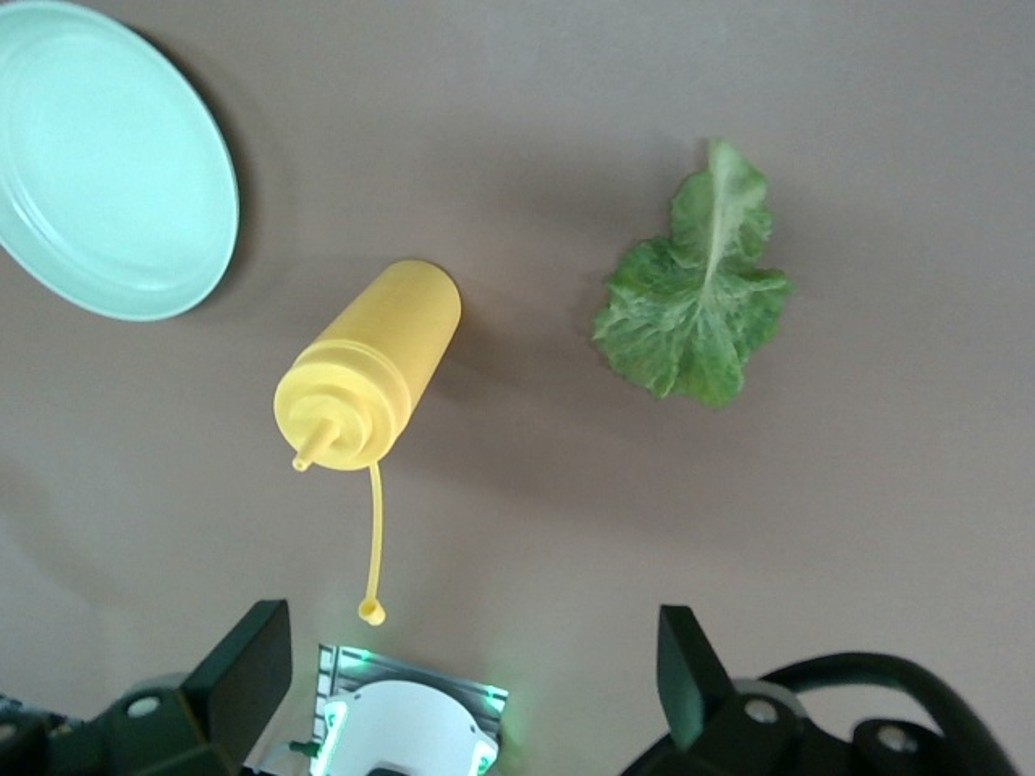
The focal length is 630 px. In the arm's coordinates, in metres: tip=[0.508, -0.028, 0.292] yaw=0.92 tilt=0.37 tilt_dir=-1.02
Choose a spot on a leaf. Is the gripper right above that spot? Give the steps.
Leaf: pixel (697, 299)
Where the gripper would land: (560, 287)
Error right in the image ≈ 0.089 m
Error up in the image ≈ 0.001 m
Image right, in the arm's axes = (cos(yaw), sin(yaw)) = (cos(0.92), sin(0.92)) = (0.606, 0.796)
Image up, in the arm's axes = (-sin(yaw), cos(yaw)) = (-0.796, 0.606)
Move = error right × image right + error up × image up = 0.089 × (0.606, 0.796) + 0.001 × (-0.796, 0.606) = (0.053, 0.071) m
Goal = tip + move = (0.508, -0.028) + (0.053, 0.071) = (0.561, 0.043) m
Distance to move = √(0.053² + 0.071²) = 0.089 m
Lined up (within 0.02 m)? 0.089 ≥ 0.02, so no
